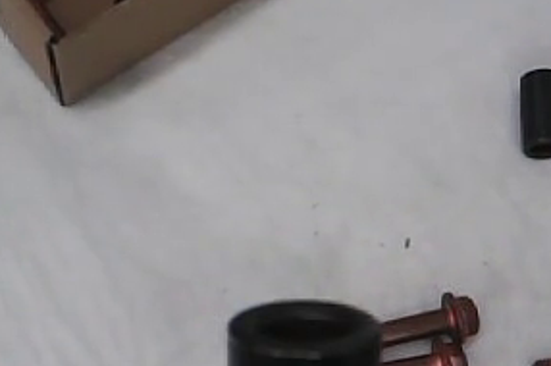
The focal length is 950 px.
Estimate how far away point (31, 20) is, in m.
0.32
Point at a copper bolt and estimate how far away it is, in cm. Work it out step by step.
Location: (455, 322)
Edge pixels: (392, 321), (479, 316)
Size in pixels = √((479 - 392)² + (321 - 316)²) = 87 px
True size ≈ 3.1 cm
Distance = focal length × true size / size in pixels = 950 × 3.1 / 87 = 33.9 cm
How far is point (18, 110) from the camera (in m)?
0.36
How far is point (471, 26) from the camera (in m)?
0.40
